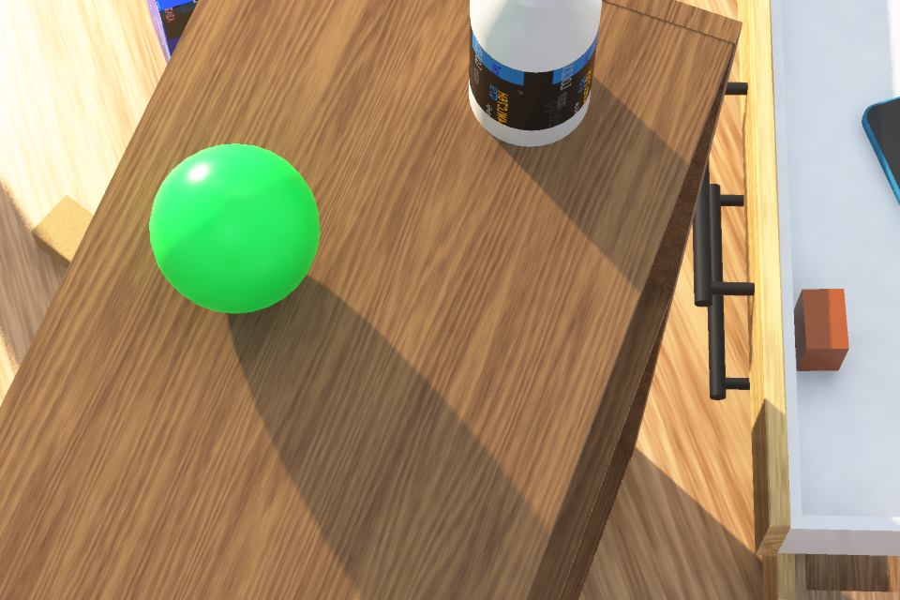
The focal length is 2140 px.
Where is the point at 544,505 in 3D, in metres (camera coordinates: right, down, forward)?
(0.037, 0.081, 0.837)

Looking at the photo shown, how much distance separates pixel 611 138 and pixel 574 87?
4.6 cm

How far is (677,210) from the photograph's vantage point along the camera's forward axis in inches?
42.46

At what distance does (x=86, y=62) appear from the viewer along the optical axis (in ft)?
5.126

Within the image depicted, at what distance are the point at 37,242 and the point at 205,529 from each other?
27.61 inches

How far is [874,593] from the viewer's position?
4.400 feet

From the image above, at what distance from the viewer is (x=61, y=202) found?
1.490 m

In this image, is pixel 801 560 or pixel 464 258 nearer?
pixel 464 258

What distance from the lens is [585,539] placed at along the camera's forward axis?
1414mm

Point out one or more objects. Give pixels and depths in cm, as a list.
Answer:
- ball (234,228): 81.2 cm

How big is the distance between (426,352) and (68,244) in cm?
66.9

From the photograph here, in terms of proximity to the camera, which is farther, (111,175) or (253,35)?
(111,175)

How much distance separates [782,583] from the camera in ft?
4.372

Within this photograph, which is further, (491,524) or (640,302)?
(640,302)

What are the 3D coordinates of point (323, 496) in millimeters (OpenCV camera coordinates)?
(-49, 77, 838)

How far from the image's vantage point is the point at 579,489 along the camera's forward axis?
1.133 metres

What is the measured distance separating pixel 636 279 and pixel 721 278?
0.576 meters

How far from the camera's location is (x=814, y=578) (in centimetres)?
139.3
